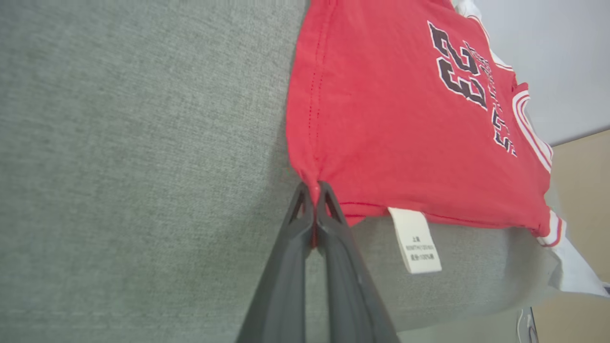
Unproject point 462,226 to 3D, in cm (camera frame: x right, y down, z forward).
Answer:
(13.7, 4.0, 19.7)

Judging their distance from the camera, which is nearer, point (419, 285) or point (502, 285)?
point (419, 285)

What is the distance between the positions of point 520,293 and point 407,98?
0.260 meters

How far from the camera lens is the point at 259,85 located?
11.4 cm

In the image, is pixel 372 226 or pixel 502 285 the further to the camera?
pixel 502 285

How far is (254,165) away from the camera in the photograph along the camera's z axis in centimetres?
10.6

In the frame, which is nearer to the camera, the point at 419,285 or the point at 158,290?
the point at 158,290

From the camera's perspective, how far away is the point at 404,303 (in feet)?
0.499

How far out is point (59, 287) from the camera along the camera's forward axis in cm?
6.8

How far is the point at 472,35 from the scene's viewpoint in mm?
319

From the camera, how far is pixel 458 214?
0.177 metres

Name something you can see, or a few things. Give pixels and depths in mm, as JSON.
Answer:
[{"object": "red garment", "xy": [405, 109], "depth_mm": 172}]

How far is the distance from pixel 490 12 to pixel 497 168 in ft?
1.998

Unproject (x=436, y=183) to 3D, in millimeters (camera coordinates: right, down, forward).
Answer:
(96, 2, 168)

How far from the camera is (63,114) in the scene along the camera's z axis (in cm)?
7.5

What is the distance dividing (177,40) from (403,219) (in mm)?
148

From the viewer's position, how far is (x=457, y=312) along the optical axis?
182 mm

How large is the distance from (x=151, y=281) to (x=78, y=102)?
70 millimetres
